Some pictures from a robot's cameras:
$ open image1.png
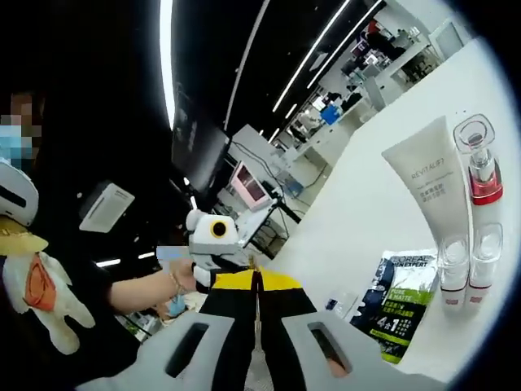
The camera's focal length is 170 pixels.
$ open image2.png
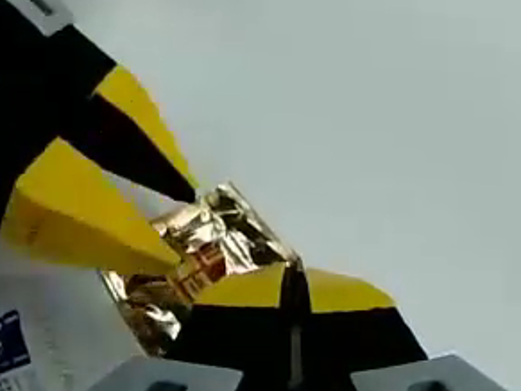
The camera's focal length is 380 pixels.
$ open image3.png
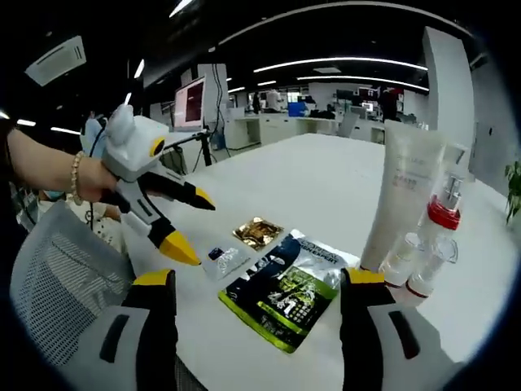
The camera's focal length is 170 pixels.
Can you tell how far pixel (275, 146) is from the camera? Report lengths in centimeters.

about 84.0 cm

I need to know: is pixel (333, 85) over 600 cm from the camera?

no

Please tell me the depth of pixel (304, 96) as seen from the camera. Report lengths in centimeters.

about 465.9 cm

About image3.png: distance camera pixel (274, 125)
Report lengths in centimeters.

about 274.6 cm

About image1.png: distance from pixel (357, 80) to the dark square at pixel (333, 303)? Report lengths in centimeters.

about 514.2 cm

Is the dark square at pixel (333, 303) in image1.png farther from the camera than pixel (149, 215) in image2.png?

yes

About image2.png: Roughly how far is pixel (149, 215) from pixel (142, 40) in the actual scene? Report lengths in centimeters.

about 14.6 cm

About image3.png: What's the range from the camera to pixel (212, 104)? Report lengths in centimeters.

about 353.4 cm

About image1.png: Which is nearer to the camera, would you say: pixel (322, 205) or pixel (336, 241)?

pixel (336, 241)

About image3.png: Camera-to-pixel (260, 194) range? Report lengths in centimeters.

about 41.1 cm

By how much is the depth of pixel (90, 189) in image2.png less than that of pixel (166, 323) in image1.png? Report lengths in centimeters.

43.2 cm

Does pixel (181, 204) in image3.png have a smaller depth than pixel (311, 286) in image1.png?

no

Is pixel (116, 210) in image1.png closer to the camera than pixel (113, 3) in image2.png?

no

